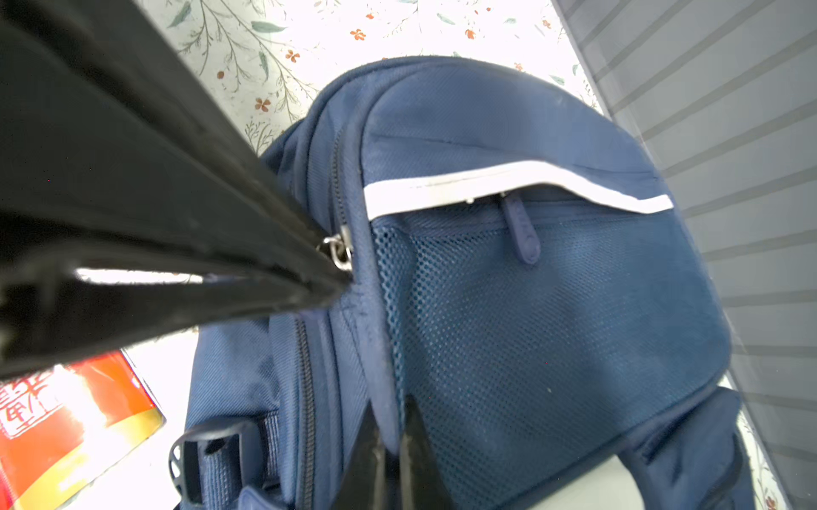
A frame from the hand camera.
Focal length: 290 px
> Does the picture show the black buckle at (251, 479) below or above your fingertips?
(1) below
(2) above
(1) below
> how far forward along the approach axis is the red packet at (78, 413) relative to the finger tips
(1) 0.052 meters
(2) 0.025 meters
(1) 0.052 meters
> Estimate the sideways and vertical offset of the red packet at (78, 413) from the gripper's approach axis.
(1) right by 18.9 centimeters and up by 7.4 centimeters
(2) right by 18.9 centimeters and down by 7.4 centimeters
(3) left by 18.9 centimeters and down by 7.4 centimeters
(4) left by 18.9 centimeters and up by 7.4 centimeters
(3) left by 18.9 centimeters and down by 7.4 centimeters
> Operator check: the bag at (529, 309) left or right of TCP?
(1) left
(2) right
(2) right
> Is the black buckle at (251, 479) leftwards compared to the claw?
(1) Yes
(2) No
(1) Yes
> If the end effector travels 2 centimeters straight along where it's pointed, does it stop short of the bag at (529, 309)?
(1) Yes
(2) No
(1) Yes
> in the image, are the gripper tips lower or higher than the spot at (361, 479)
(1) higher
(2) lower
(1) higher
